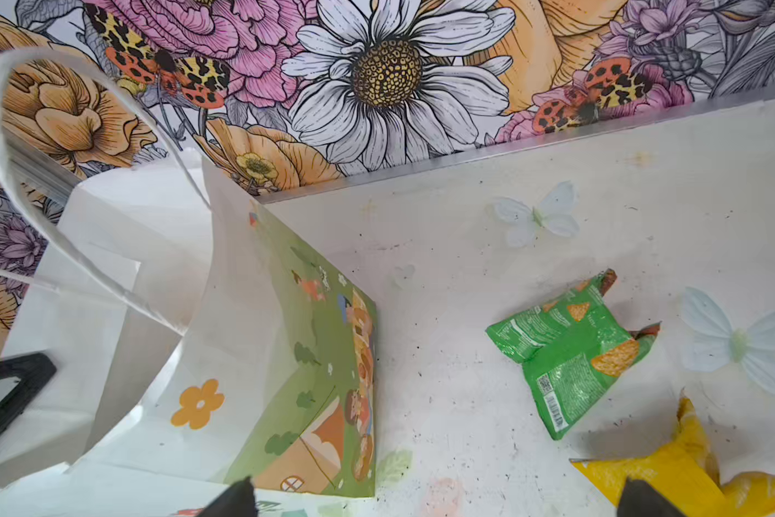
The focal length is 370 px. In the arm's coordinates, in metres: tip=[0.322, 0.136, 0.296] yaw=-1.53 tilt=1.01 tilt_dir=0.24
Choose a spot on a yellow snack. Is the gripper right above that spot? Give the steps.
Yellow snack: pixel (679, 472)
Spot straight below the gripper: (526, 508)
Gap right in the picture ≈ 0.111 m
Gap up in the picture ≈ 0.018 m
Picture right, in the arm's axes = (cos(yaw), sin(yaw)) = (cos(-1.53), sin(-1.53)) = (0.041, -0.999)
Picture up, in the arm's axes = (-sin(yaw), cos(yaw)) = (0.999, 0.041)
Move = gap right × picture right + gap up × picture up = 0.111 × (0.041, -0.999) + 0.018 × (0.999, 0.041) = (0.023, -0.110) m
Target = tip + move = (0.322, 0.136) + (0.023, -0.110) = (0.345, 0.026) m
Distance to move = √(0.023² + (-0.110)²) = 0.112 m
Lined up (within 0.02 m)? 0.112 ≥ 0.02, so no
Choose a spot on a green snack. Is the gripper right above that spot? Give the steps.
Green snack: pixel (565, 352)
Spot straight below the gripper: (526, 508)
Gap right in the picture ≈ 0.053 m
Gap up in the picture ≈ 0.117 m
Picture right, in the arm's axes = (cos(yaw), sin(yaw)) = (cos(-1.53), sin(-1.53)) = (0.041, -0.999)
Picture up, in the arm's axes = (-sin(yaw), cos(yaw)) = (0.999, 0.041)
Move = gap right × picture right + gap up × picture up = 0.053 × (0.041, -0.999) + 0.117 × (0.999, 0.041) = (0.119, -0.048) m
Target = tip + move = (0.322, 0.136) + (0.119, -0.048) = (0.441, 0.088) m
Distance to move = √(0.119² + (-0.048)²) = 0.128 m
Lined up (within 0.02 m)? 0.128 ≥ 0.02, so no
